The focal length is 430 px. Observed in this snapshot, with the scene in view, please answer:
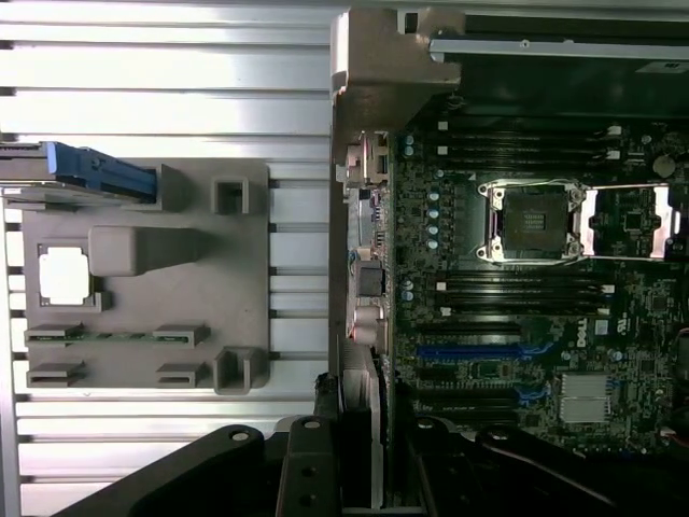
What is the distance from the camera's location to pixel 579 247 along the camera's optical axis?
1.211 ft

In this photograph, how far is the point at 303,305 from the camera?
39.3cm

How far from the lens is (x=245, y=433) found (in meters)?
0.101

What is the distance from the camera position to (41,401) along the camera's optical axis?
393mm

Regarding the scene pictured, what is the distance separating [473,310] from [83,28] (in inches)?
16.75

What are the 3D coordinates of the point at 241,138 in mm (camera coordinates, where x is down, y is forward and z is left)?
(-112, 378, 91)

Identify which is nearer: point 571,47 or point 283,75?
point 571,47

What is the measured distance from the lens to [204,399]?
0.394m

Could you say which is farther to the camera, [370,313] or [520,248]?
[520,248]

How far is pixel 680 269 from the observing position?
380mm

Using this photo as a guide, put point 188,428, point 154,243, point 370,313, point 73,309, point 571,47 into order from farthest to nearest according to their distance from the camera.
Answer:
point 188,428
point 73,309
point 154,243
point 571,47
point 370,313

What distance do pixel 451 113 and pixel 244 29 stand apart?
0.196 m

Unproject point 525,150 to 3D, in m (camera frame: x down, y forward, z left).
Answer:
(-0.098, 0.366, -0.158)

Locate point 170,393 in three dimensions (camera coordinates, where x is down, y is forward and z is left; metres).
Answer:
(0.121, 0.393, 0.161)

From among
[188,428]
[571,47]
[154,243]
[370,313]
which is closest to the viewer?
[370,313]

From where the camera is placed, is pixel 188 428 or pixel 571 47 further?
pixel 188 428

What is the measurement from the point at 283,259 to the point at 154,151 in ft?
0.494

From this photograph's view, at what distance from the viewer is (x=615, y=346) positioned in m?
0.383

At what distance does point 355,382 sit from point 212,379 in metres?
0.291

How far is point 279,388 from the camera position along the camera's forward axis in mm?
395

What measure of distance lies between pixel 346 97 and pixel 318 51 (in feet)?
1.023

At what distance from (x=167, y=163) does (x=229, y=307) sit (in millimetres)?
140

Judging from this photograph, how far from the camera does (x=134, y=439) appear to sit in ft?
1.295
